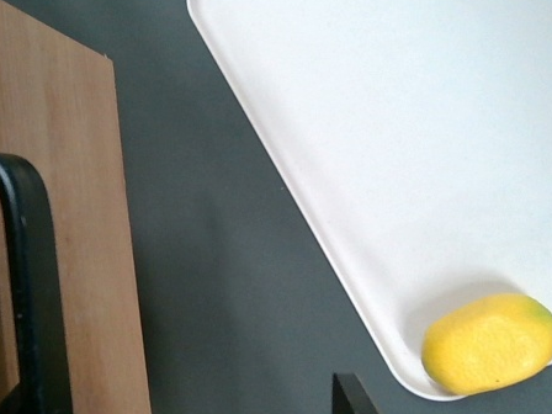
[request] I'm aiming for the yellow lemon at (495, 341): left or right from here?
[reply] right
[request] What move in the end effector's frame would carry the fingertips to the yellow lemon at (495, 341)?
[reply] 7.0 in to the right; 1.5 in down; 5.1 in forward.
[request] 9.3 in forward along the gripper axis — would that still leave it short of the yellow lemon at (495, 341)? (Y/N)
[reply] N.
